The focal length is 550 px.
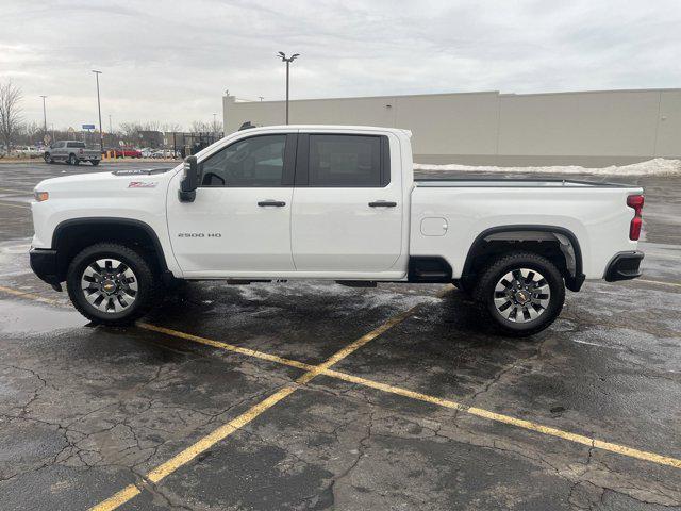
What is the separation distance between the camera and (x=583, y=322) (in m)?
6.15

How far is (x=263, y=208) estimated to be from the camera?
17.6 ft

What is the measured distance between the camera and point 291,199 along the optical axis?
537 cm

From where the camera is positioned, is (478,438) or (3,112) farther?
(3,112)

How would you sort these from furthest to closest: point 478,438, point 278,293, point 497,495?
point 278,293, point 478,438, point 497,495

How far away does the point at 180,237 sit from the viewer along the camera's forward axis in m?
5.48

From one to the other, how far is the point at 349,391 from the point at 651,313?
419 centimetres

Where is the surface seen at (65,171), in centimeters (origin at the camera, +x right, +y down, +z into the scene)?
(-1533, -465, 3056)

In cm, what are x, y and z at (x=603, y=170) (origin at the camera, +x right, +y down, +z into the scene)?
(1931, -620, 4022)

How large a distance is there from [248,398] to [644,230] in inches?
482

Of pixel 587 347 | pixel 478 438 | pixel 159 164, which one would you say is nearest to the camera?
pixel 478 438

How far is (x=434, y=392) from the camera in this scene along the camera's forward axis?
434cm

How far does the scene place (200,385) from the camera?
4.41m

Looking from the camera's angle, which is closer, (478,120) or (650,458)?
(650,458)

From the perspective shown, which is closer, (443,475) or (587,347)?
(443,475)

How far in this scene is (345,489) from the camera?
310 cm

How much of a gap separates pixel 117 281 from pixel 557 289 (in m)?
4.46

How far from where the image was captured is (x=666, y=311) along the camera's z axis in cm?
654

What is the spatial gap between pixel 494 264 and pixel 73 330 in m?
4.36

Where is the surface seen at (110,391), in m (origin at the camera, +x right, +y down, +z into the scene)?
(-1.81, 1.07, 4.31)

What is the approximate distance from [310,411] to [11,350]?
3066 mm

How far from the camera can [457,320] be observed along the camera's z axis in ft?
20.2

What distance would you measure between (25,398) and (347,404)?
8.01ft
